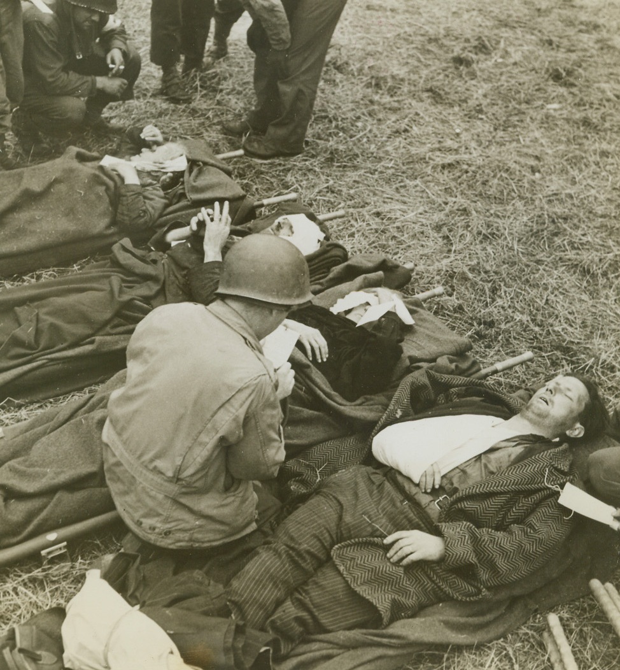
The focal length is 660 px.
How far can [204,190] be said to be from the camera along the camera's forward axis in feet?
18.1

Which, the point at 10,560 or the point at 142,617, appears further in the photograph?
the point at 10,560

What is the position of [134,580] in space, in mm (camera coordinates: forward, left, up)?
(3104, 827, -1157)

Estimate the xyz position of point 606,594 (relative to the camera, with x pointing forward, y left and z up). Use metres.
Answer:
(3.67, -1.65, -1.44)

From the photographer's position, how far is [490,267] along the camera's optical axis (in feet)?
20.0

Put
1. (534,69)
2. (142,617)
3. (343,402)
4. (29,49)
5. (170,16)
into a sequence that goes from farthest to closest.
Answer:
(534,69), (170,16), (29,49), (343,402), (142,617)

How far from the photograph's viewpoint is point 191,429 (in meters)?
2.80

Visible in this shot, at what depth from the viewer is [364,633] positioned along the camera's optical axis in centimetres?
328

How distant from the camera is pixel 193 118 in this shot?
7.17m

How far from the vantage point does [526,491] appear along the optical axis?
3.72 metres

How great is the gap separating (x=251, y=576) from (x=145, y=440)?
2.95 feet

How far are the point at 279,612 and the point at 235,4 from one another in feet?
22.5

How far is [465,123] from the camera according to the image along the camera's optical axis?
783 cm

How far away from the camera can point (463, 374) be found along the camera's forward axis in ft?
15.6

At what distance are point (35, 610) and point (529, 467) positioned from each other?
2.77m

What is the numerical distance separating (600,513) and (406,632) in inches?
49.1

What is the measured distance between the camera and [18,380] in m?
4.12

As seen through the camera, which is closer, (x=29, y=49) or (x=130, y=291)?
(x=130, y=291)

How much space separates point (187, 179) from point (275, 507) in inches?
120

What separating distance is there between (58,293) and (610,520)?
12.1 ft

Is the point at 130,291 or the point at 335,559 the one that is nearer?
the point at 335,559

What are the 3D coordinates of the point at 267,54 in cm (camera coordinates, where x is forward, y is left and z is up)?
(677, 44, 289)

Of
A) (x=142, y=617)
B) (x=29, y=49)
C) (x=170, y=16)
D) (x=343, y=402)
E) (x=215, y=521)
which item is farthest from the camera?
(x=170, y=16)
